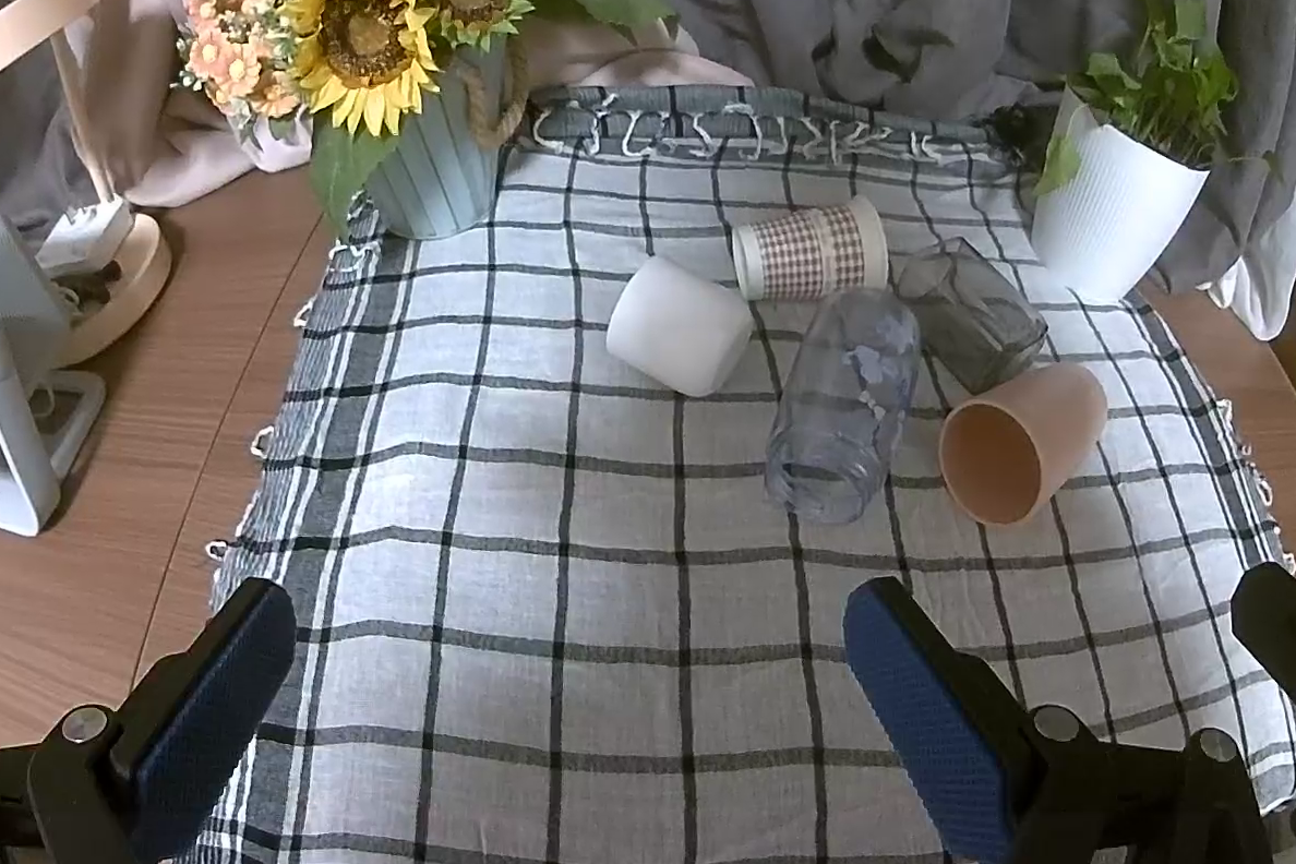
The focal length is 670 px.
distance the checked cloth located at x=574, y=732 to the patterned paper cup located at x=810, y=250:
31.5 cm.
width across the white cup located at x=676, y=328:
7.4 cm.
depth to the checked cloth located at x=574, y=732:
27.8 cm.
